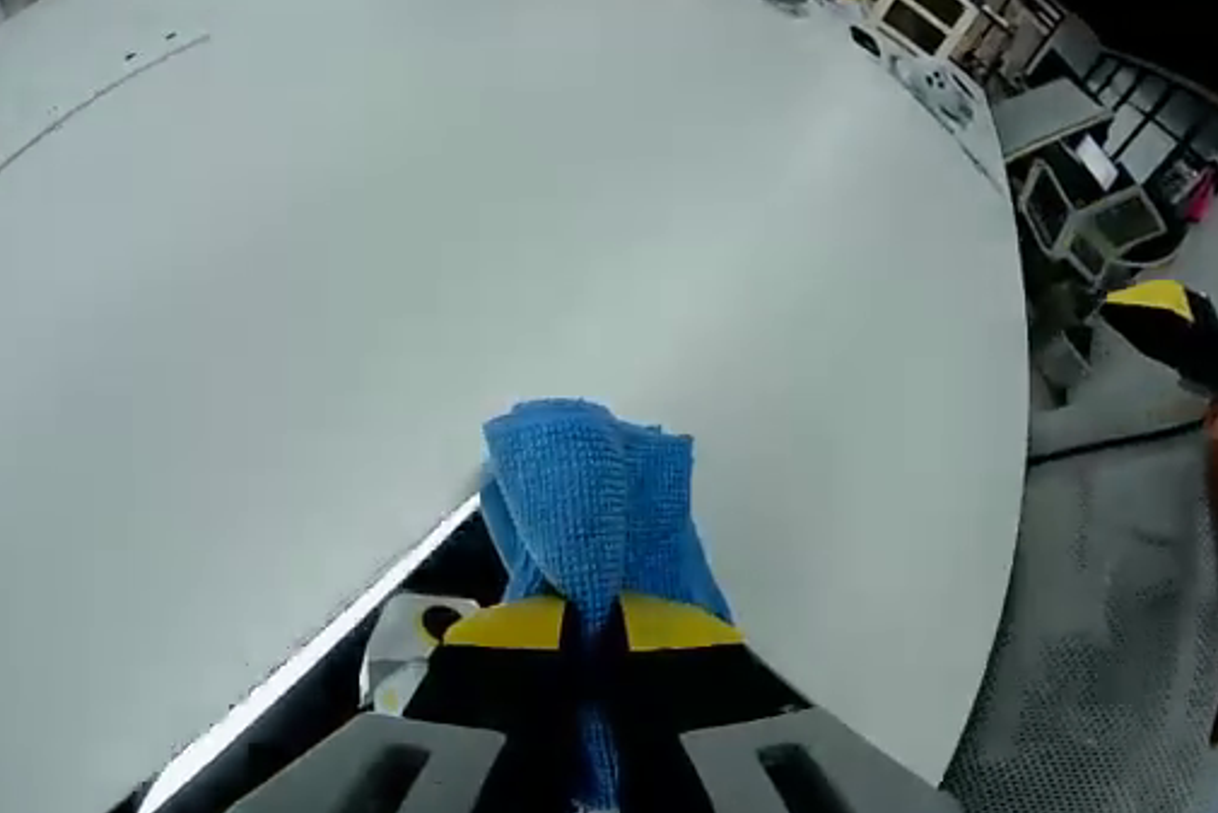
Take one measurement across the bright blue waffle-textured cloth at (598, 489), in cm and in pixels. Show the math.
True span ≈ 5.0 cm
Edges: (589, 403), (611, 607)
Apparent span = √((611 - 589)² + (607 - 403)²) = 205 px
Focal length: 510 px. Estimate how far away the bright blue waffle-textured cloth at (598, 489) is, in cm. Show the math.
Depth = focal length · true span / apparent span = 510 · 5.0 / 205 = 12.4 cm
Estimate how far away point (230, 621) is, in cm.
10.7
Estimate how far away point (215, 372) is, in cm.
13.8
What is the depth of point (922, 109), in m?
0.499
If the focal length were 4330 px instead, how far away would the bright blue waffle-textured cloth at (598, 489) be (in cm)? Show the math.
Depth = focal length · true span / apparent span = 4330 · 5.0 / 205 = 105.6 cm
